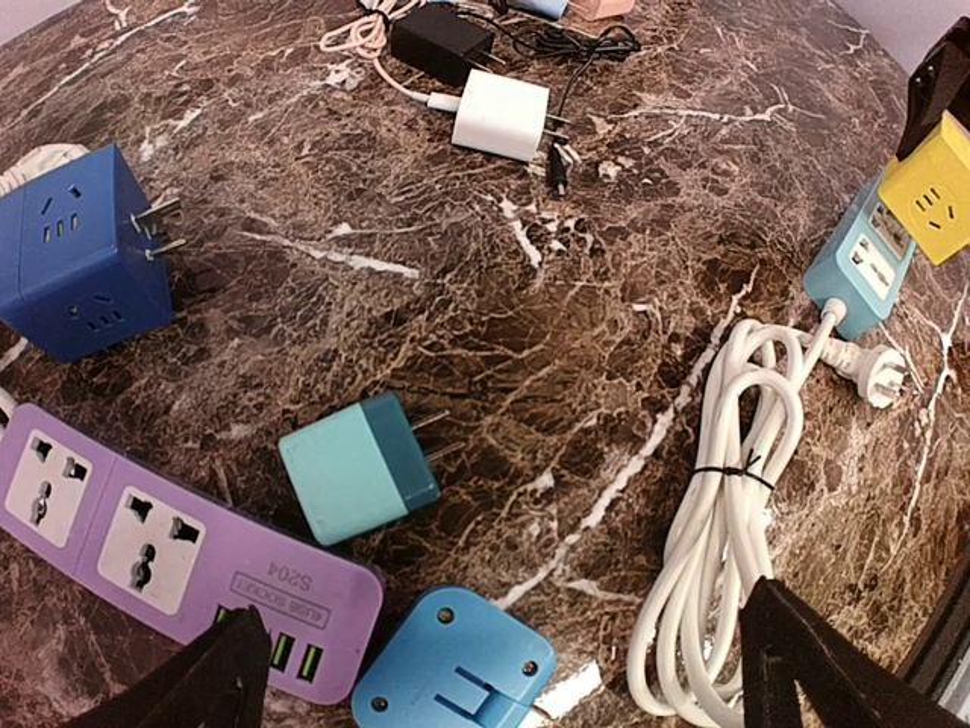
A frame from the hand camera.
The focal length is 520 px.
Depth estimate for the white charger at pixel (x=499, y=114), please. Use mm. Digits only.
228

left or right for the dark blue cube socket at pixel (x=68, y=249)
left

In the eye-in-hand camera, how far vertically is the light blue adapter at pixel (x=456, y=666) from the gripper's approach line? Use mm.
70 down

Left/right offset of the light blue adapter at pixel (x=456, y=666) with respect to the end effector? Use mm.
8 to the left

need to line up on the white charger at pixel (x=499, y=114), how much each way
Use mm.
9 to the right, then 104 up

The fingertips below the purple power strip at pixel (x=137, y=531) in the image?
yes

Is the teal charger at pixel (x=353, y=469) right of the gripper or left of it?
left

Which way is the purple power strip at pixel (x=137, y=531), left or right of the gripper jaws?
left

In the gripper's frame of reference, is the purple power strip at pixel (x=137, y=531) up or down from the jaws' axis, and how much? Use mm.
20 down

